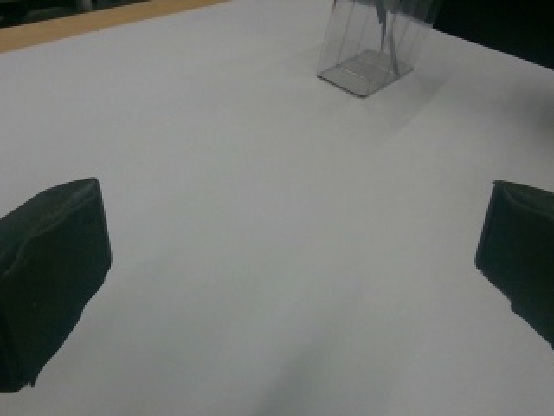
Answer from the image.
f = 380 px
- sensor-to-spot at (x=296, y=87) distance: 366 mm.
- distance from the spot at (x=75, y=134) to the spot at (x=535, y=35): 616 mm.
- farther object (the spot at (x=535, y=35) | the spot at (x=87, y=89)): The spot at (x=535, y=35).
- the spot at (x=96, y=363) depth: 156 mm.
